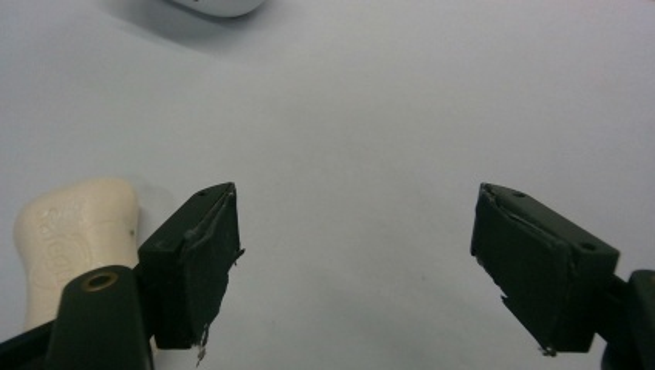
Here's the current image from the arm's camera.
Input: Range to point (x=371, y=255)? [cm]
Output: Maybe 16.8 centimeters.
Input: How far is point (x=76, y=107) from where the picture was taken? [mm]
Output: Roughly 214 millimeters.
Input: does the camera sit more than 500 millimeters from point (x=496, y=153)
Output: Nope.
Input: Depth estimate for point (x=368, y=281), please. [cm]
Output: The depth is 16.2 centimeters.
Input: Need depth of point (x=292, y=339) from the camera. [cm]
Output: Its depth is about 14.9 centimeters.
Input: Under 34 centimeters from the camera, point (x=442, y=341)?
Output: Yep.
